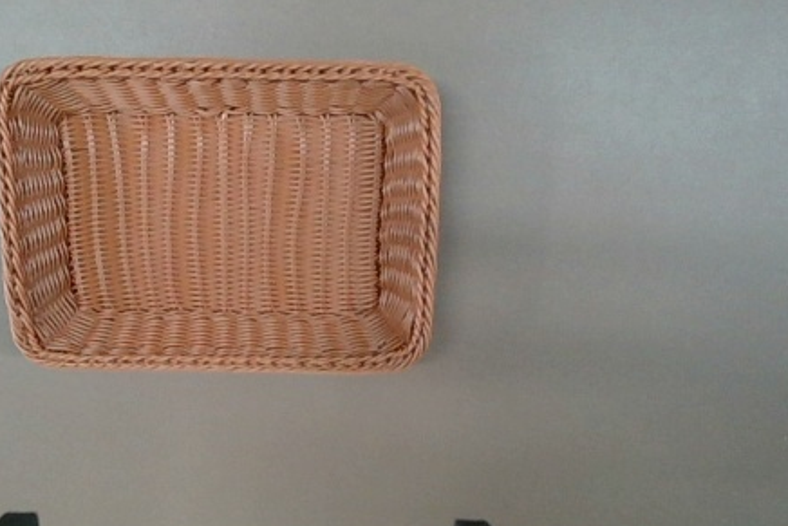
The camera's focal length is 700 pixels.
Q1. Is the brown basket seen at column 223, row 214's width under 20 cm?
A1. nope

